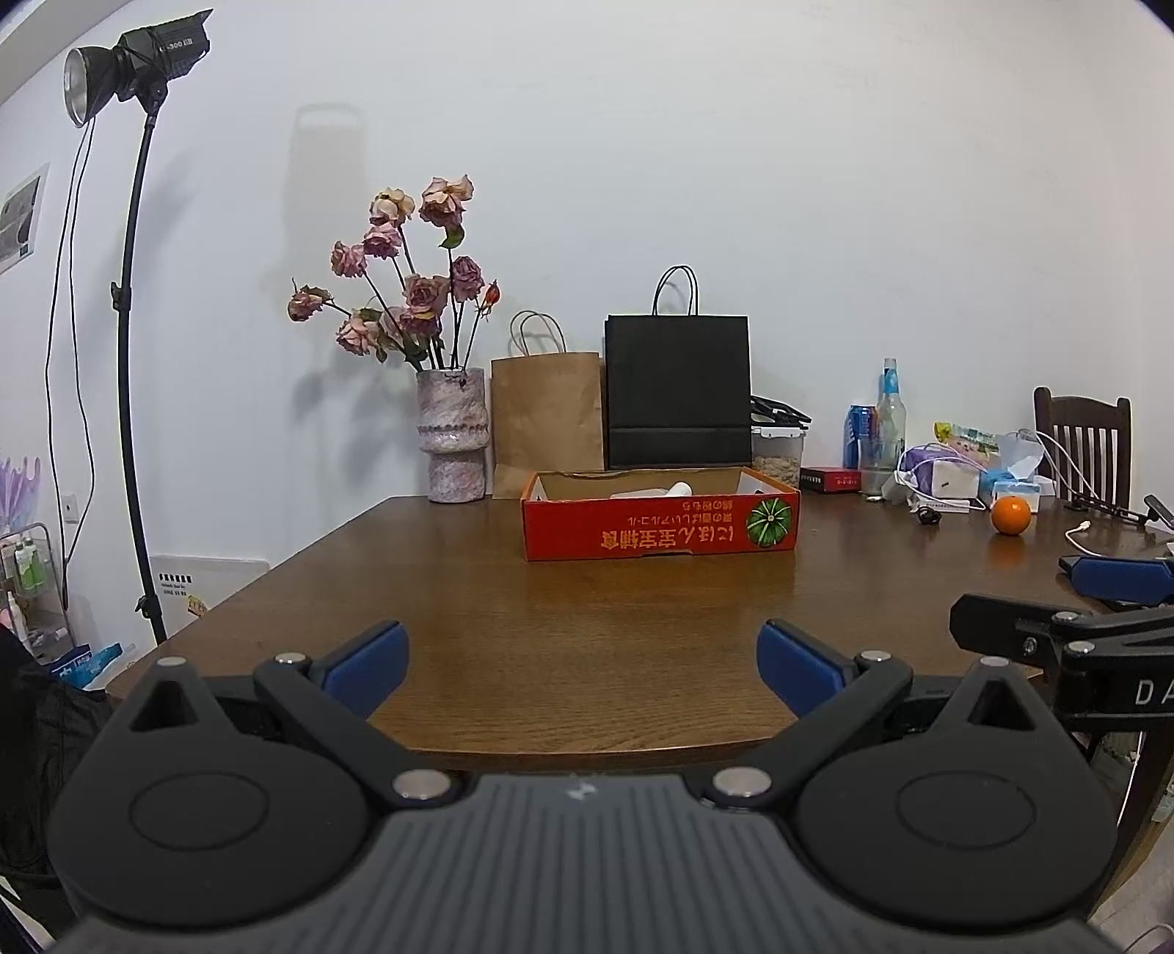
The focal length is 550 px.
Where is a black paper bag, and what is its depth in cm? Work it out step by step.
Position in the image: (677, 390)
Edges: (606, 368), (749, 366)
Span in pixels = √((749 − 606)² + (368 − 366)²) = 143 px
True span ≈ 25.2 cm
Distance from the camera = focal length × true span / span in pixels = 550 × 25.2 / 143 = 96.9 cm
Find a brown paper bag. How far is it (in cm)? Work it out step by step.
Position in the image: (547, 423)
Edges: (491, 406), (601, 402)
Span in pixels = √((601 − 491)² + (406 − 402)²) = 110 px
True span ≈ 20.6 cm
Distance from the camera = focal length × true span / span in pixels = 550 × 20.6 / 110 = 103.0 cm
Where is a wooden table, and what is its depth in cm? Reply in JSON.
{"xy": [588, 646], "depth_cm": 40.4}
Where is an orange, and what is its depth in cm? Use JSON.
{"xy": [1011, 514], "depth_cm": 60.3}
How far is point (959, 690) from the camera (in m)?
0.072
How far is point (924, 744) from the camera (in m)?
0.060
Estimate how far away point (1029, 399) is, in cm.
101.3
